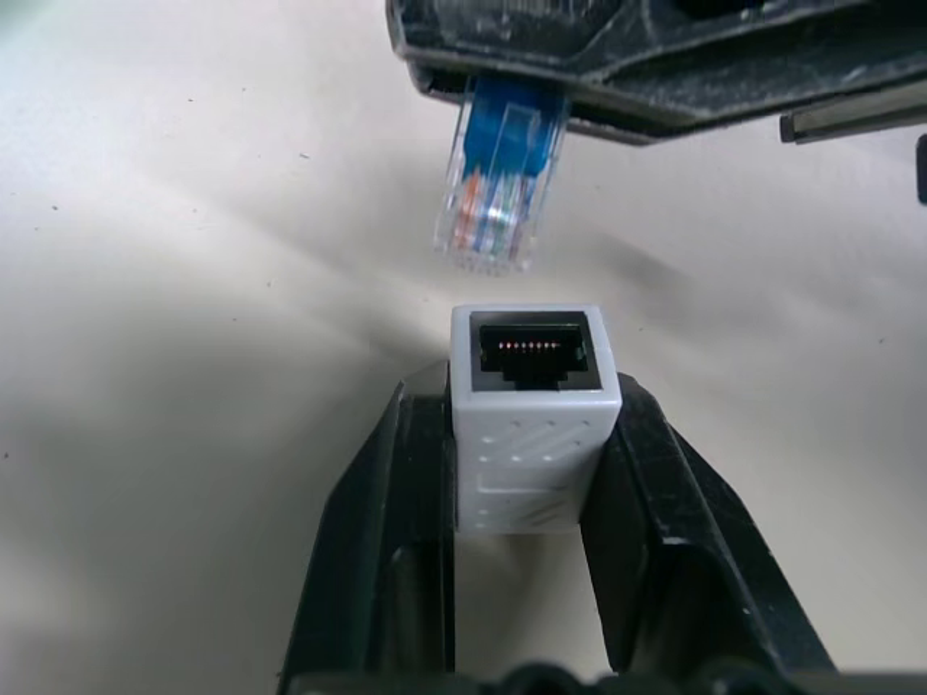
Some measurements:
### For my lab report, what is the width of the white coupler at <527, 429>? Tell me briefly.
Around 0.8 inches, I'd say.

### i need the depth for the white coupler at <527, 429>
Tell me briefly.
Its depth is about 2.9 inches.

